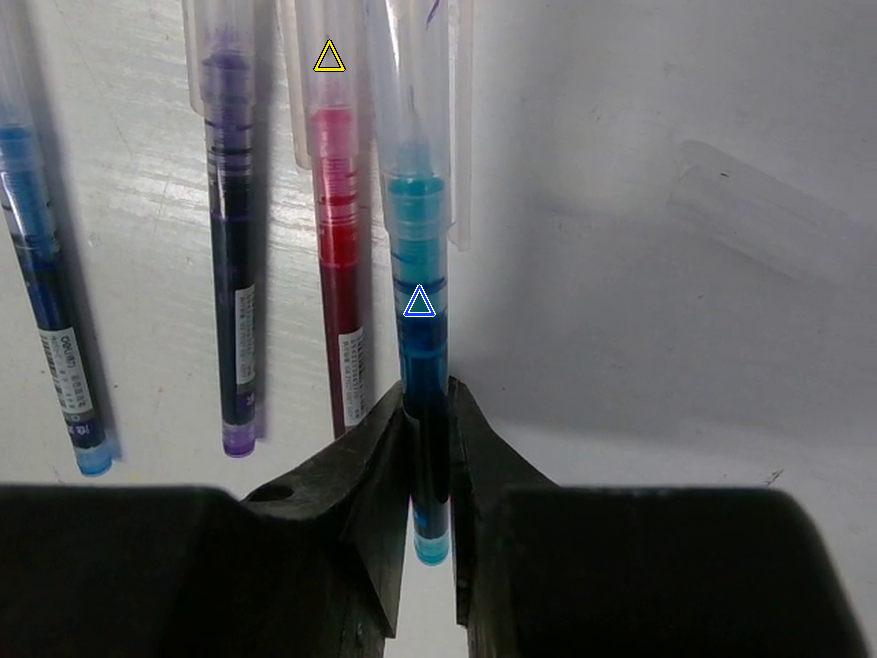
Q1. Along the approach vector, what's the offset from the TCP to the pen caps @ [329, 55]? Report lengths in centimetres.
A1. 3 centimetres from the fingertips.

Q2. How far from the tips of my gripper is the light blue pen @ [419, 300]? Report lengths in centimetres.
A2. I estimate 6 centimetres.

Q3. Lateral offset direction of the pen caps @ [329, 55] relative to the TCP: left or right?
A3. Left, I think.

